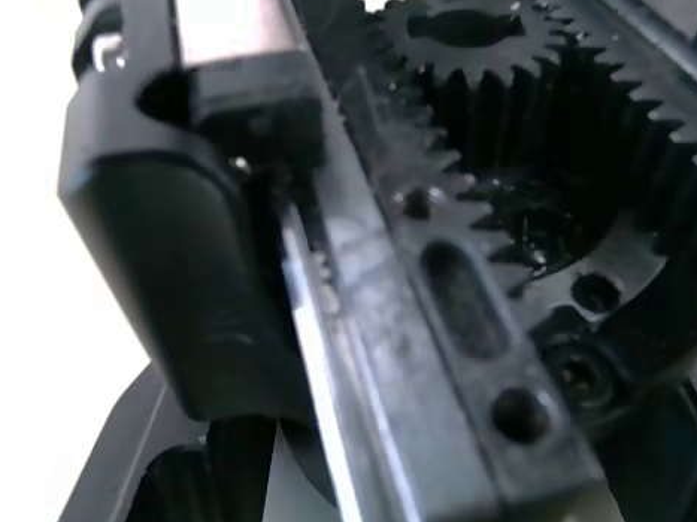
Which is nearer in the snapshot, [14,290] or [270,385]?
[270,385]

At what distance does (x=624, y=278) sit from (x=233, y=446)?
45 mm

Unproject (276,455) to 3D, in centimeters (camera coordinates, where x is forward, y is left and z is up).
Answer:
(8.4, 1.0, -2.7)

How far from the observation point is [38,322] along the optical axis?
11.2 centimetres

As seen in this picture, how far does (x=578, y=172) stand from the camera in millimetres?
59

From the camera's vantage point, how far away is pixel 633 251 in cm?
5.5

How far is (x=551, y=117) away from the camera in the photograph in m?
0.056

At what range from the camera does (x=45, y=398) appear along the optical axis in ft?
0.334

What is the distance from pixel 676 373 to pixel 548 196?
0.021m

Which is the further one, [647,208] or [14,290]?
[14,290]

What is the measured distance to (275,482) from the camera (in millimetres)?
83

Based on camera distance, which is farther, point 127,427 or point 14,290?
point 14,290

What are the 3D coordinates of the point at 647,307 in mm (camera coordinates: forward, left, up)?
(53, -28, -4)

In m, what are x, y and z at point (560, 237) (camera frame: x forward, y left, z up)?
(0.059, -0.022, 0.002)

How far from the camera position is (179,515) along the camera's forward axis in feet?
0.205

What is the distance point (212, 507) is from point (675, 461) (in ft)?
0.164

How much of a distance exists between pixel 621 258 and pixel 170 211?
41 mm

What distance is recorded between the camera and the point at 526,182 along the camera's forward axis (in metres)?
0.060

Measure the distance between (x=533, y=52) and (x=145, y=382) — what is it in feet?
0.184

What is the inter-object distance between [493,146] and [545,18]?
0.045 feet

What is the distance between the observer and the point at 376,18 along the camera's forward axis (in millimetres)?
59
